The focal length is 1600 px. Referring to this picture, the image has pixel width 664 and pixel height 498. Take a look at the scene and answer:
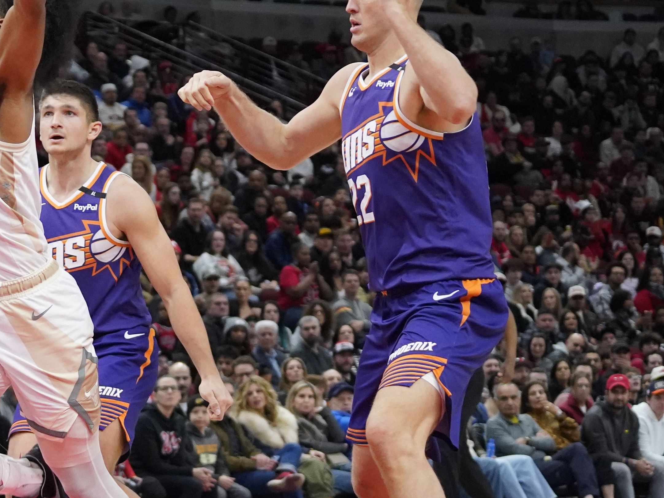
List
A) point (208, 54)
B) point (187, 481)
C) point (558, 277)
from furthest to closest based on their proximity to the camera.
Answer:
point (208, 54), point (558, 277), point (187, 481)

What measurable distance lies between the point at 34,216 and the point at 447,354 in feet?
4.28

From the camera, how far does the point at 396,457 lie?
4276 mm

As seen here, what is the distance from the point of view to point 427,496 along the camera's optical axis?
4279 mm

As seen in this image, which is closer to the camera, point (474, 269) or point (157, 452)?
point (474, 269)

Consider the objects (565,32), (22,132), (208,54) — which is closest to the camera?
(22,132)

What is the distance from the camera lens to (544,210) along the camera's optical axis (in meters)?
21.4

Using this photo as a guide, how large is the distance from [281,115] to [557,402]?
10.1 m

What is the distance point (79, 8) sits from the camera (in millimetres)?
5141

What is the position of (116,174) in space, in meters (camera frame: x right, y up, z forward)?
(-0.79, 0.27, 5.79)

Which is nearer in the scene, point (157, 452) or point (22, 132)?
point (22, 132)

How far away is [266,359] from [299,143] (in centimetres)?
905

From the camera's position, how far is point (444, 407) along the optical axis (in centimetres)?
446

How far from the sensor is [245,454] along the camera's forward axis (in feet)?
40.2

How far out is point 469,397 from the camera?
727cm

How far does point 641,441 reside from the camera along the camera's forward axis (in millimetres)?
14108

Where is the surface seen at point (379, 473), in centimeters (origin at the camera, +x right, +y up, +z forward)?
(14, -65, 460)

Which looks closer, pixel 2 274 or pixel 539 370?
pixel 2 274

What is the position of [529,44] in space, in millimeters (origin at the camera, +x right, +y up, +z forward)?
(3589, 3717, 29259)

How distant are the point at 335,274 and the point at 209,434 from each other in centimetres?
448

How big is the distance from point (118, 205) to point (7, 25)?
1.35 m

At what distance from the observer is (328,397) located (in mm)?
13397

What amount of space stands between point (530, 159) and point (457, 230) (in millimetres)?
19427
